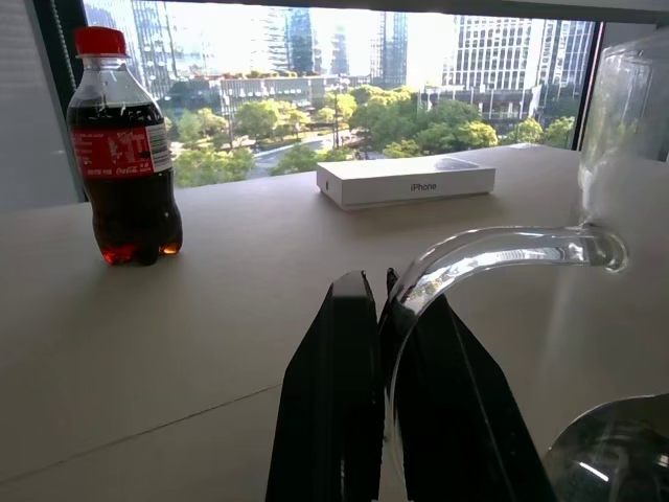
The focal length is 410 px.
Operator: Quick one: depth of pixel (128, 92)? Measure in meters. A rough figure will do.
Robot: 0.26
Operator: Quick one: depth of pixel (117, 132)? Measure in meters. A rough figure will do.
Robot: 0.25
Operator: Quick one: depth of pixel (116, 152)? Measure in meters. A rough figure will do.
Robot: 0.26
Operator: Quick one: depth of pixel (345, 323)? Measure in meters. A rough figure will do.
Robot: 0.07
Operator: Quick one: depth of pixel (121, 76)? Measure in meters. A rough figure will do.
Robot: 0.26
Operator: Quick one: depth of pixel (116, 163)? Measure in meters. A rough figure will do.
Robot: 0.26
